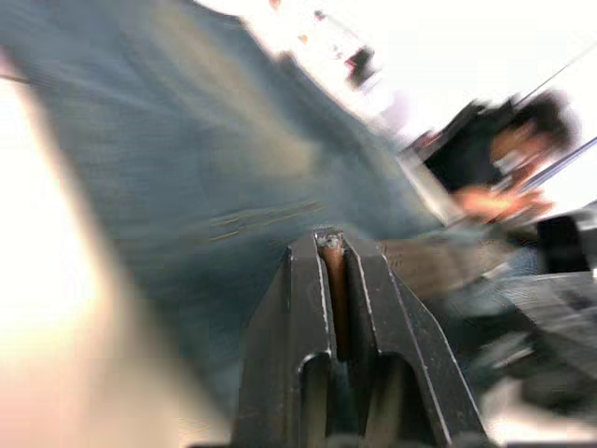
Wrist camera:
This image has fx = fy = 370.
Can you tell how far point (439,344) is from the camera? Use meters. 0.064 m.
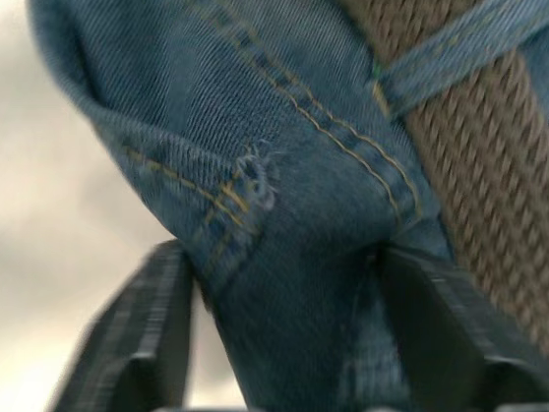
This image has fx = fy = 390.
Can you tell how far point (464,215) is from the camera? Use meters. 0.100 m.
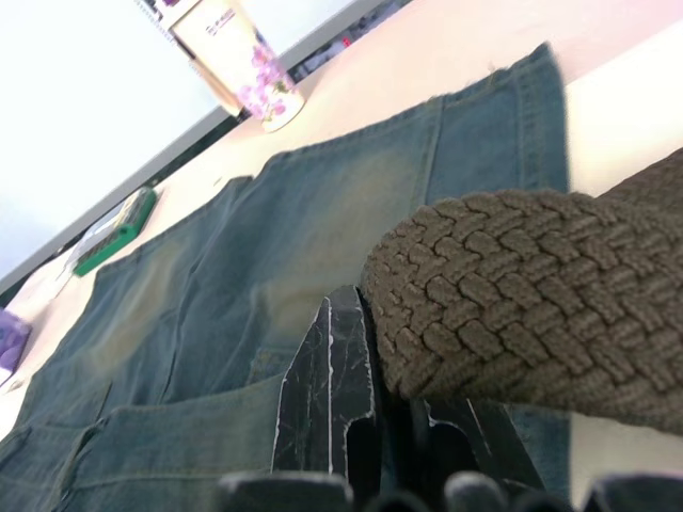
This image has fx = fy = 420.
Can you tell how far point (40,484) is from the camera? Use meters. 0.294 m.
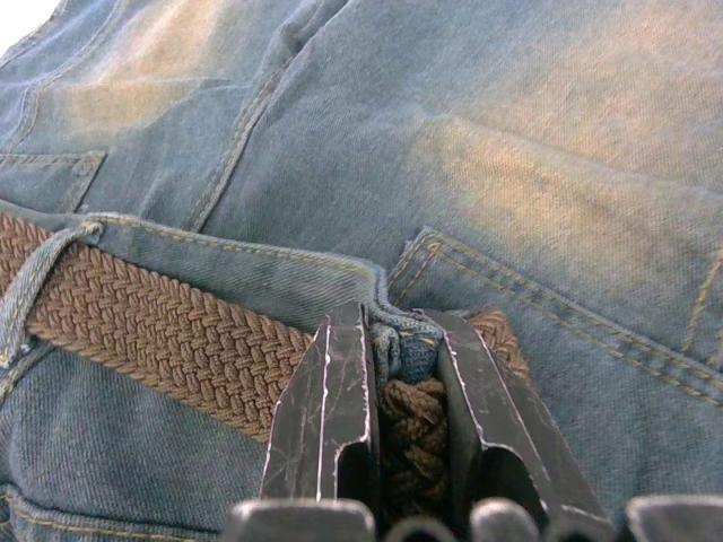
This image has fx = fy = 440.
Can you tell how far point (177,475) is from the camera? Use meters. 0.115 m.
